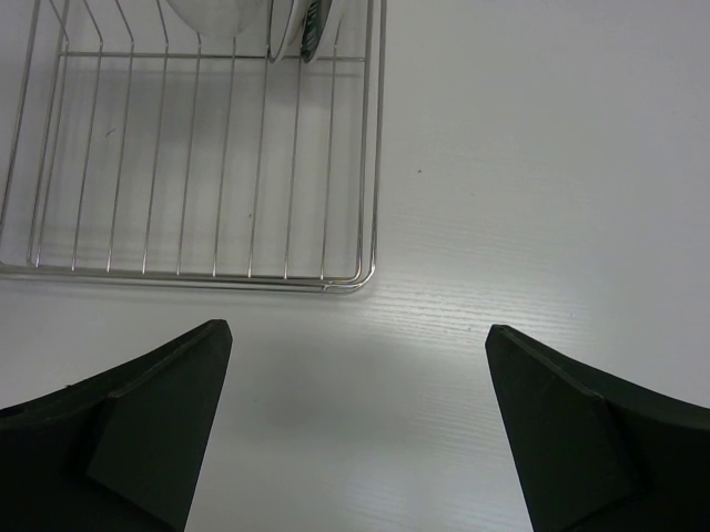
Prompt: Which one is less deep in the scene, the spot at x=344, y=243 or the spot at x=307, y=31?
(a) the spot at x=344, y=243
(b) the spot at x=307, y=31
Response: (b)

Prompt: How far into the scene is the spot at x=236, y=318, counting from the camera?
(a) 24cm
(b) 57cm
(c) 15cm
(d) 37cm
Response: (d)

Prompt: Distance of the spot at x=422, y=249 from the lens?
(a) 62cm
(b) 169cm
(c) 37cm
(d) 102cm
Response: (c)

